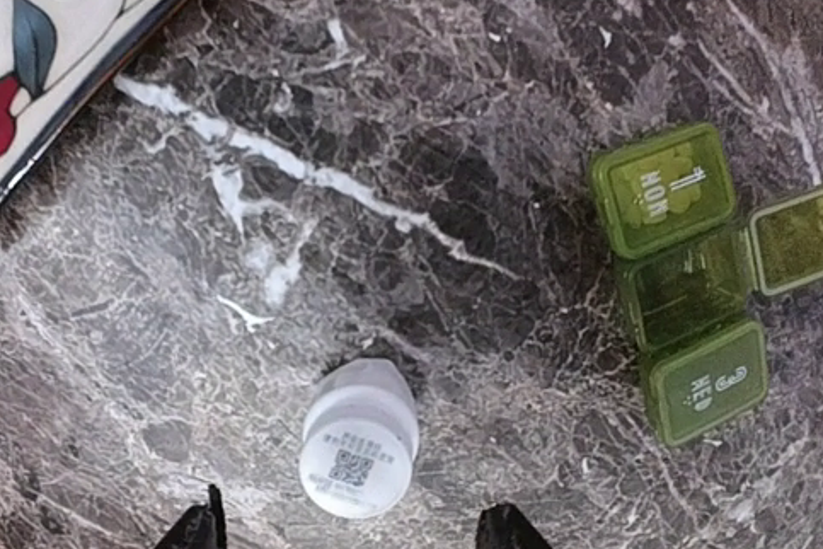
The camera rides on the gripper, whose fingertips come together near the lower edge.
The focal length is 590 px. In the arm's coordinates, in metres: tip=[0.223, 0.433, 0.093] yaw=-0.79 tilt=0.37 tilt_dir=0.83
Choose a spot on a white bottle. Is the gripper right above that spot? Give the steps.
White bottle: pixel (362, 437)
Going straight down, the gripper lands at: (353, 465)
Gap right in the picture ≈ 0.001 m
Gap up in the picture ≈ 0.007 m
Picture right, in the arm's axes = (cos(yaw), sin(yaw)) = (cos(-0.79), sin(-0.79)) = (0.704, -0.710)
Picture up, in the arm's axes = (-sin(yaw), cos(yaw)) = (0.710, 0.704)
Move = gap right × picture right + gap up × picture up = 0.001 × (0.704, -0.710) + 0.007 × (0.710, 0.704) = (0.006, 0.004) m
Target = tip + move = (0.223, 0.433) + (0.006, 0.004) = (0.229, 0.437) m
Distance to move = √(0.006² + 0.004²) = 0.007 m
Lined up (within 0.02 m)? 0.007 < 0.02, so yes
